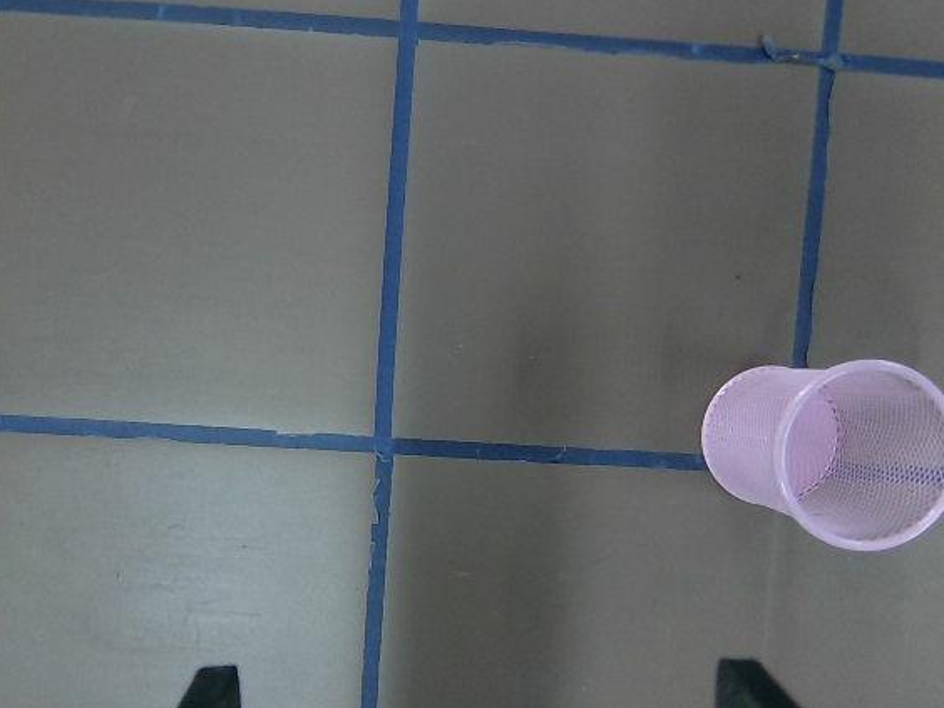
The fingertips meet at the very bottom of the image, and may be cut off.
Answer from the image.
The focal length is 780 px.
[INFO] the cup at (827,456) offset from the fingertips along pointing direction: 30.4 cm.
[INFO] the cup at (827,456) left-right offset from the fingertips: 23.2 cm right.
